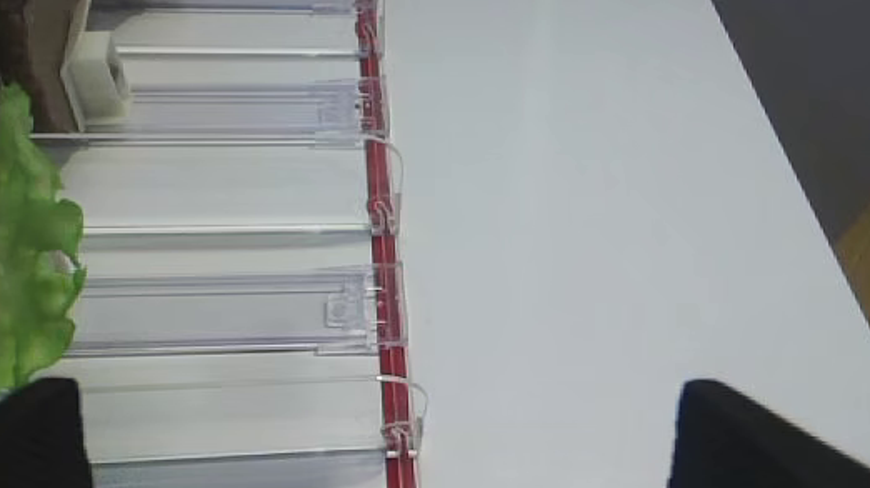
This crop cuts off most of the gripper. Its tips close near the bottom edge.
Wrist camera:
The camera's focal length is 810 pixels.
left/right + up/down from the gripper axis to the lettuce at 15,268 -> Left: 11.3 centimetres, then down: 2.3 centimetres
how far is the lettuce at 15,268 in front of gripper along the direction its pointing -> Approx. 13.4 centimetres
